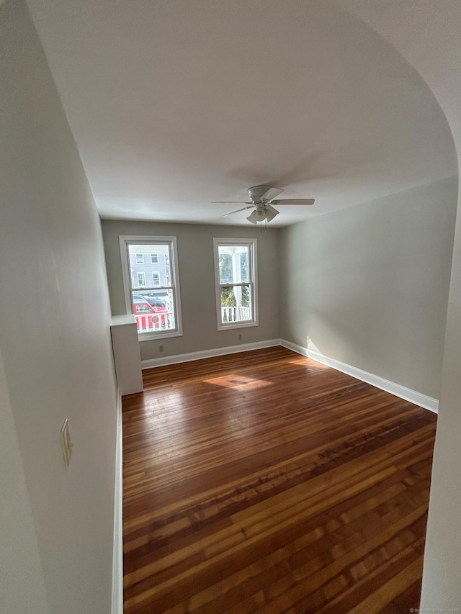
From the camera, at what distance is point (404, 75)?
107cm

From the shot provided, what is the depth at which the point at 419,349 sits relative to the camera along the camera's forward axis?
2.72 metres

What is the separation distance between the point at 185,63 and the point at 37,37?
51 centimetres

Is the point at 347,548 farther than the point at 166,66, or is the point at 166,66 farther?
the point at 347,548

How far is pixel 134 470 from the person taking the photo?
199cm

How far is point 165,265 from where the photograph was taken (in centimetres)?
417

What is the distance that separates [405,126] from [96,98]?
5.75 ft

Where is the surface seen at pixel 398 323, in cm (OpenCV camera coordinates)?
(202, 20, 290)

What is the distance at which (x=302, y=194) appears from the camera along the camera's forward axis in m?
2.78

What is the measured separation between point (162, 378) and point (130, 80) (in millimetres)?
3457

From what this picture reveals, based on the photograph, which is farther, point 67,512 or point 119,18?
point 119,18

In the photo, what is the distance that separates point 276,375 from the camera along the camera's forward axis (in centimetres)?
372

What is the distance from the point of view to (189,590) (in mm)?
1223

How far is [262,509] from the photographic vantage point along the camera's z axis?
162 centimetres

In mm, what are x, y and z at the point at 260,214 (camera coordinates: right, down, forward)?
(324, -1007, 2611)

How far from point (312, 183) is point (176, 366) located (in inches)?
133

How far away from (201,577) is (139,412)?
1812 mm

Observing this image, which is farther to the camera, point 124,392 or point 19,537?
point 124,392

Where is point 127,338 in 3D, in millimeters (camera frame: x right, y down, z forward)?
(-1348, 416, 3166)

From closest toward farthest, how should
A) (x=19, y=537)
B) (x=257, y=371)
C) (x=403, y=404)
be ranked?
(x=19, y=537), (x=403, y=404), (x=257, y=371)

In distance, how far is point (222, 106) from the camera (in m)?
1.26

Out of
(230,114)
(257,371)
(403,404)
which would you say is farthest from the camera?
(257,371)

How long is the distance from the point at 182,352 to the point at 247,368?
1.23 metres
